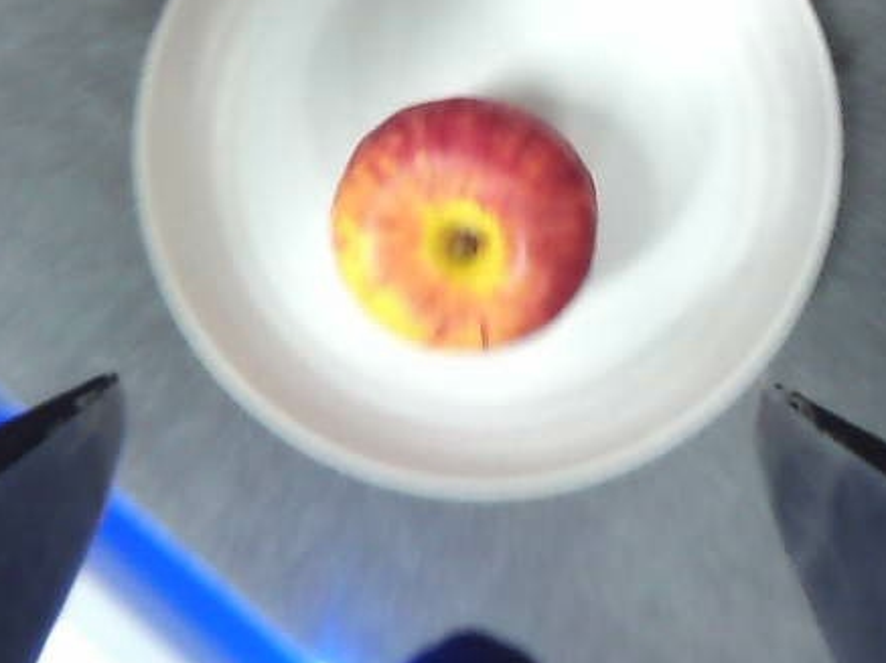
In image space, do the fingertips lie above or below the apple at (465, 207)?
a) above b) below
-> b) below
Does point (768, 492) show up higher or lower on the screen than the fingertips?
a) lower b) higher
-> a) lower
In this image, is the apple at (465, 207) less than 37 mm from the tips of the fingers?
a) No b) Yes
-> a) No
